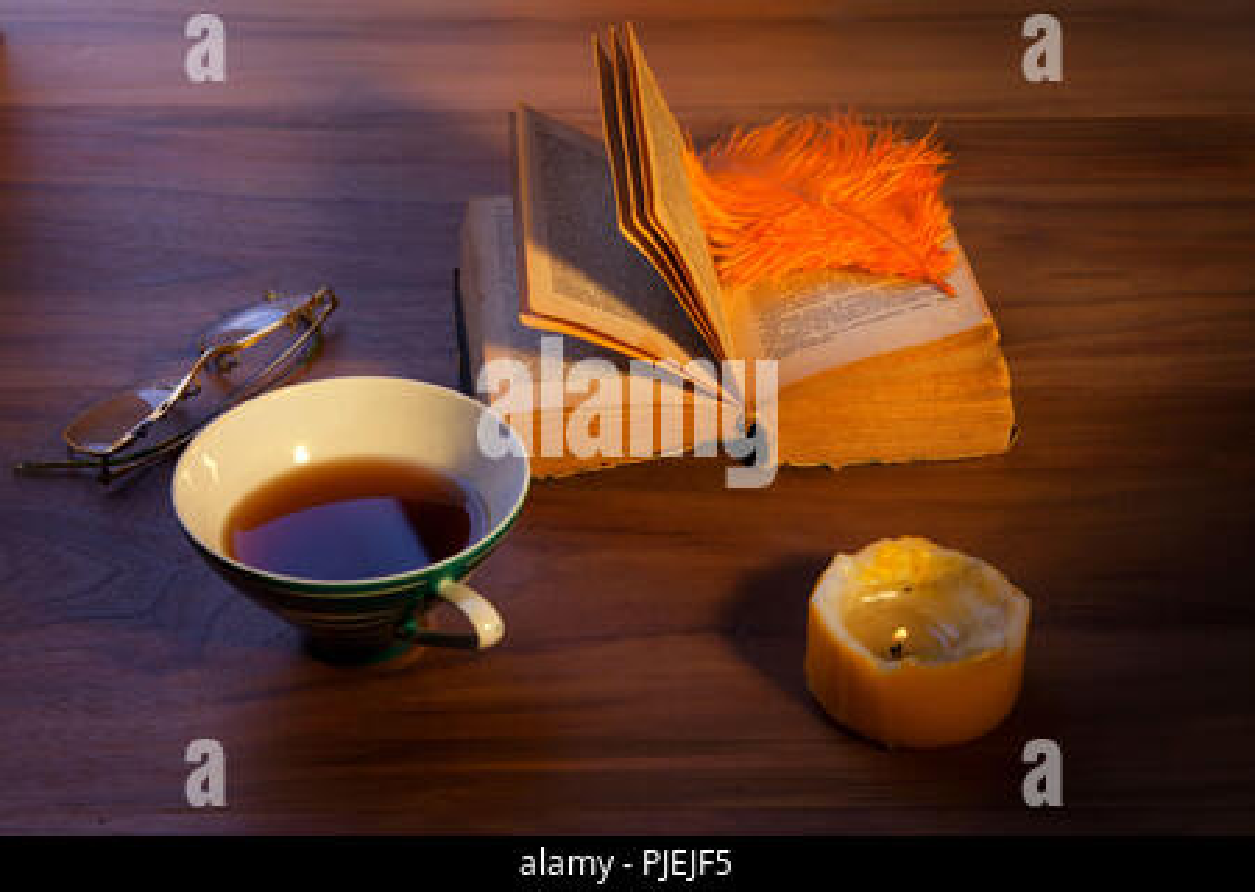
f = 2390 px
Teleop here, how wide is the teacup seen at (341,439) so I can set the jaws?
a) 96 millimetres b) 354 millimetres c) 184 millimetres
a)
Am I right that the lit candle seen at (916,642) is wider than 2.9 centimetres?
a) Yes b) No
a)
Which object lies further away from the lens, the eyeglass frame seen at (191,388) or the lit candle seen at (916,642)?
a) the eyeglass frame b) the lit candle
a)
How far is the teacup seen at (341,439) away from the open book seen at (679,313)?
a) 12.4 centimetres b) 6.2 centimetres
a)
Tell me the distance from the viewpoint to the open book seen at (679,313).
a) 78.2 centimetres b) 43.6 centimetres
a)
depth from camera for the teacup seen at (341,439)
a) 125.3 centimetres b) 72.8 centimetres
b)
